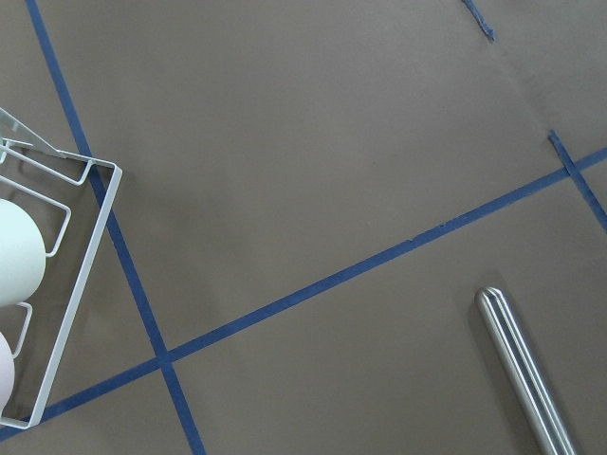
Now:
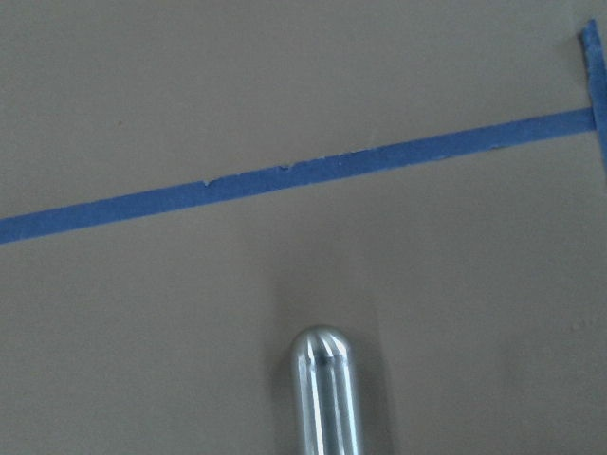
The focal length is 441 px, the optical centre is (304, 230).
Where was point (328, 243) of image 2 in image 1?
[472, 252]
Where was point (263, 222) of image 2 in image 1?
[440, 250]
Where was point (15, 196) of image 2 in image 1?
[329, 266]
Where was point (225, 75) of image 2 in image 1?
[404, 192]
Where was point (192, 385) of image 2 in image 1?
[432, 331]
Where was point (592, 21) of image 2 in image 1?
[552, 130]
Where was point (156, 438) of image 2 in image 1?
[424, 360]
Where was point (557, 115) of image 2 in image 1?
[551, 173]
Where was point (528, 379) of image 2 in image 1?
[581, 291]
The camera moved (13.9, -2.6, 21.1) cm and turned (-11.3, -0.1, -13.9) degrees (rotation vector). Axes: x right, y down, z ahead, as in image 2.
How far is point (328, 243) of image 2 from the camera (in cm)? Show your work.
In image 1: (472, 252)
Lens distortion: small
With the camera's turn undone = (472, 252) rotated by (11.3, 0.1, 13.9) degrees = (473, 206)
Parallax in x = 473 - 328 = 145 px
Pixels from centre = 473 - 304 = 169 px
Depth = (focal length * move right - pixels from centre * move ahead) / parallax = (441 * 13.9 - 169 * 21.1) / 145 = (6129.9 - 3565.9) / 145 = 2564 / 145 = 17.7 cm
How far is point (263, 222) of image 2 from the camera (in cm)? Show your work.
In image 1: (440, 250)
Lens distortion: small
With the camera's turn undone = (440, 250) rotated by (11.3, 0.1, 13.9) degrees = (443, 196)
Parallax in x = 443 - 263 = 180 px
Pixels from centre = 443 - 304 = 139 px
Depth = (focal length * move right - pixels from centre * move ahead) / parallax = (441 * 13.9 - 139 * 21.1) / 180 = (6129.9 - 2932.9) / 180 = 3197 / 180 = 17.8 cm
